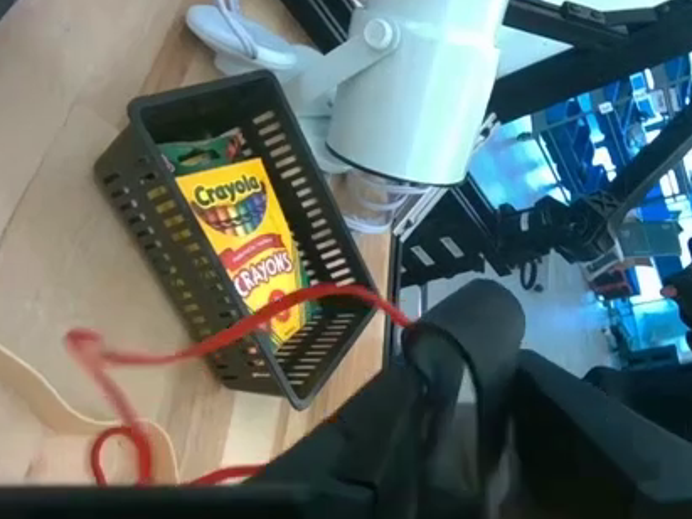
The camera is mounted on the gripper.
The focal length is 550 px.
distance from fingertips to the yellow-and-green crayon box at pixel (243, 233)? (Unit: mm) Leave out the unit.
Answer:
206
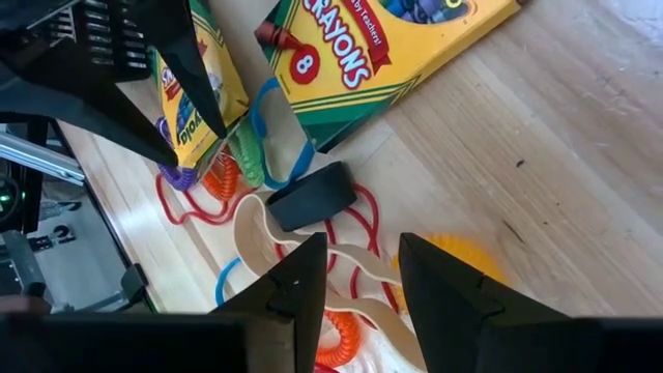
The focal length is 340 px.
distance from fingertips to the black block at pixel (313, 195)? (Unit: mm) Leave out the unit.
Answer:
54
